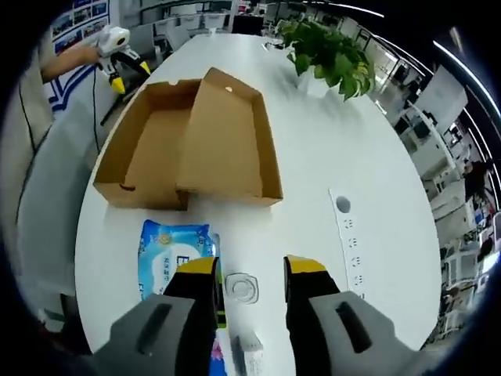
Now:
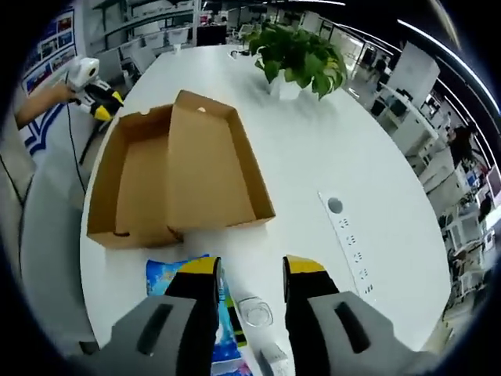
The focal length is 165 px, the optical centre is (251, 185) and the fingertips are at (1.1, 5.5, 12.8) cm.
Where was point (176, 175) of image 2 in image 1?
[193, 145]
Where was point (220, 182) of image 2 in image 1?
[235, 156]
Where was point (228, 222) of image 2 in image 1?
[236, 194]
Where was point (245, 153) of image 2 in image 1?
[264, 136]
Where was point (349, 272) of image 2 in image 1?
[345, 275]
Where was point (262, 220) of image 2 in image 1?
[269, 200]
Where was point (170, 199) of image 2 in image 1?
[184, 160]
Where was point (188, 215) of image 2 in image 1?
[198, 180]
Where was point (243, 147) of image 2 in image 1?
[263, 130]
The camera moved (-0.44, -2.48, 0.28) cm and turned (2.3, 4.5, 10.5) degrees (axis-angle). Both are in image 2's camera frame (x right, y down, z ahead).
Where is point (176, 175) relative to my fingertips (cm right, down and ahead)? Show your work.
Same point in image 1: (193, 145)
Lens distortion: too large to triangulate
Depth by eye ≈ 22.9 cm
Right of the camera ≈ -11.2 cm
Down from the camera ≈ -1.4 cm
From the fingertips = (right, down, depth) - fingertips = (-11.2, -1.4, 22.9) - (1.1, 5.5, 12.8) = (-12.3, -6.9, 10.1) cm
Would the fingertips close on that exact spot? no
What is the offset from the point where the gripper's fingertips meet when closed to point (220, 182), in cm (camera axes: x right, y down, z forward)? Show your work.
Same point in image 1: (235, 156)
Lens distortion: small
Without the rotation = (235, 156) rotated by (-2.3, -4.5, -10.5) degrees = (218, 167)
Shift in y = 167 - 182 = -15 px
Pixels from centre = 167 - 185 = -18 px
Depth = (focal length · move down - pixels from centre · move ahead) / shift = (165 · (-2.48) - (-18) · 0.28) / (-15) = (-409.2 - (-5.04)) / (-15) = -404.16 / (-15) = 26.9 cm
Right of the camera = (x - centre x) · depth / focal length = (220 - 251) · 26.9 / 165 = -5.1 cm
Down from the camera = (y - centre y) · depth / focal length = (182 - 185) · 26.9 / 165 = -0.5 cm
From the fingertips = (right, down, depth) - fingertips = (-5.1, -0.5, 26.9) - (1.1, 5.5, 12.8) = (-6.2, -6.0, 14.1) cm
Would the fingertips close on that exact spot? no
